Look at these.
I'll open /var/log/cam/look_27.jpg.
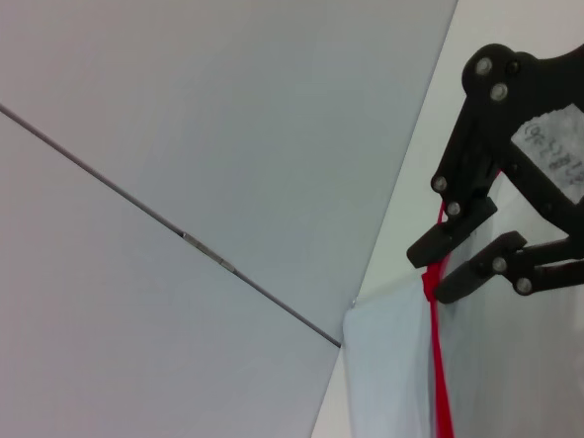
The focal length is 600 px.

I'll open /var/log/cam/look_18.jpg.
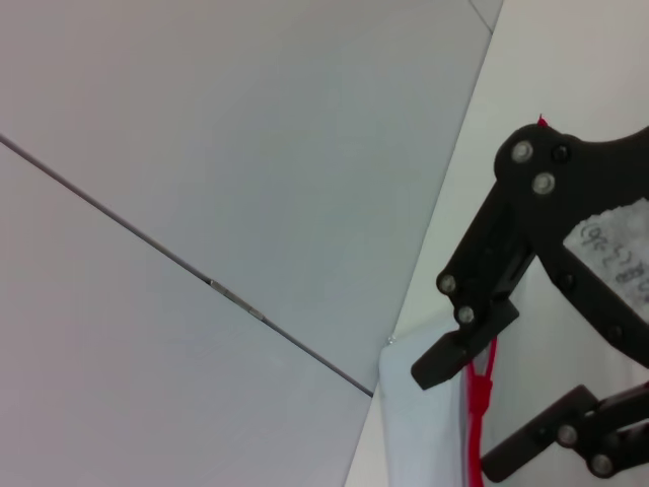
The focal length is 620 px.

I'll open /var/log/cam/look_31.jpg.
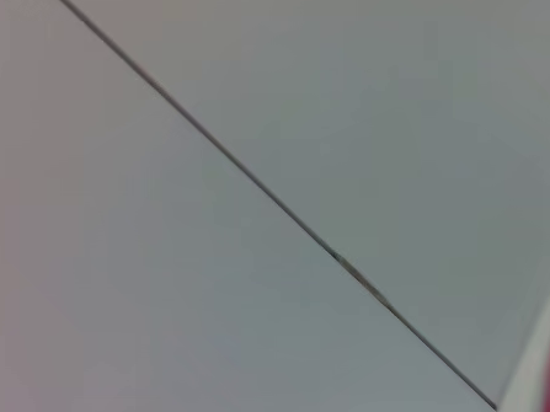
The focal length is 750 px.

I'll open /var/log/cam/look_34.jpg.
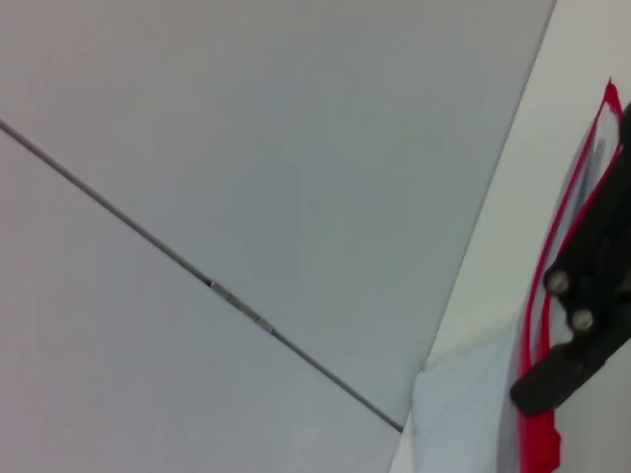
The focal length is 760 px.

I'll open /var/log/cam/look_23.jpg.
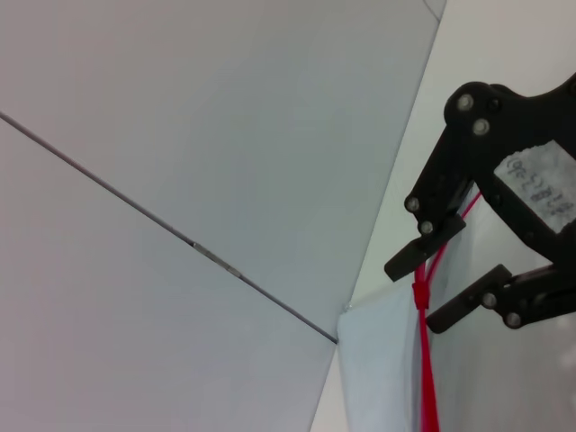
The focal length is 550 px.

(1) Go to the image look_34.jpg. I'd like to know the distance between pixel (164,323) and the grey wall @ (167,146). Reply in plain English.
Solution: Close to 8.6 cm.
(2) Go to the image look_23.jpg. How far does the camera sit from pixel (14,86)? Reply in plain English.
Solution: Roughly 31.5 cm from the viewpoint.
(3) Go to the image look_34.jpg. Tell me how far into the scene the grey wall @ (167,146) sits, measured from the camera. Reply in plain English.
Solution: It's 37.3 cm away.
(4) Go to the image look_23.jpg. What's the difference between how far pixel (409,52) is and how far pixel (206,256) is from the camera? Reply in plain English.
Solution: I'd say 18.2 cm.
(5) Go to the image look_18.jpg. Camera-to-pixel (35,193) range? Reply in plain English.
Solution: Looks like 31.6 cm.
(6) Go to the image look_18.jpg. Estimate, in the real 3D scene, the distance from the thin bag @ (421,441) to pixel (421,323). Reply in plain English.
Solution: Somewhere around 9.5 cm.
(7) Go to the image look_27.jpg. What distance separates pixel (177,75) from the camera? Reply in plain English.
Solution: It's about 38.4 cm away.
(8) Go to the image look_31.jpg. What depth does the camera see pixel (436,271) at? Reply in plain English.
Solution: Approximately 48.1 cm.
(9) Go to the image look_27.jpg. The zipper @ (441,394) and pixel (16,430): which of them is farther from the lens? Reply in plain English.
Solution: The zipper @ (441,394) is further away.
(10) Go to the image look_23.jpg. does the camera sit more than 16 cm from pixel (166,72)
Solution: Yes
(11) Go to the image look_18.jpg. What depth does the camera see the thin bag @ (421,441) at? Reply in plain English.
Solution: Around 40.5 cm.
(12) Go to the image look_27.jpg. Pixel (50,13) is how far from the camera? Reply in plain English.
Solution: I'd estimate 33.2 cm.
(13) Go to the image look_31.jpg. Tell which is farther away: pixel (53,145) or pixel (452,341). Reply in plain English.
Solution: That would be pixel (452,341).
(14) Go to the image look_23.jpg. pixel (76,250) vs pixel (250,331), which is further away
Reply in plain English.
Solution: Pixel (250,331), it's more distant.
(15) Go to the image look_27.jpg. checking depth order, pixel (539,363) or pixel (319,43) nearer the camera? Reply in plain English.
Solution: It's pixel (539,363).
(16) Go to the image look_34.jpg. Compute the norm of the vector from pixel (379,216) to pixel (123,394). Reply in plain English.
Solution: approx 19.4 cm
